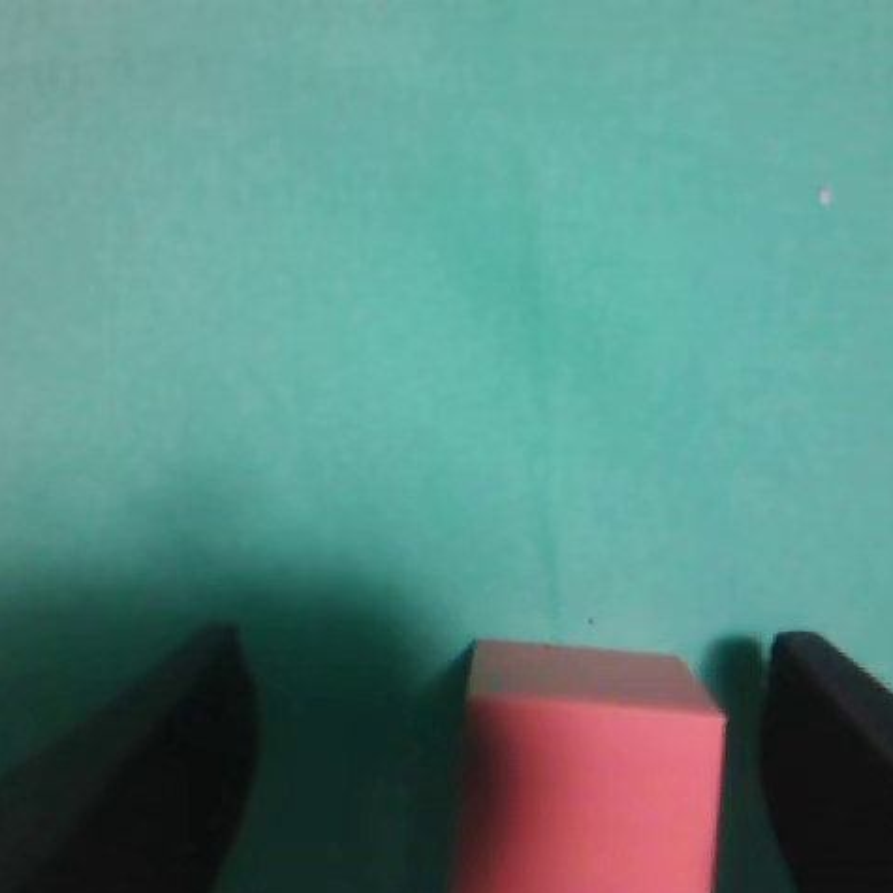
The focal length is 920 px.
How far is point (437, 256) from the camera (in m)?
0.142
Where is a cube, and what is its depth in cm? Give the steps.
Pixel: (593, 743)
Opposite edges: (464, 770), (721, 790)
Size in pixels = √((721 − 464)² + (790 − 770)²) = 258 px
Real size ≈ 2.9 cm
Distance from the camera = focal length × real size ÷ size in pixels = 920 × 2.9 ÷ 258 = 10.3 cm
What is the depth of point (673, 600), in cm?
13.7
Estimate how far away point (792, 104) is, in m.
0.143
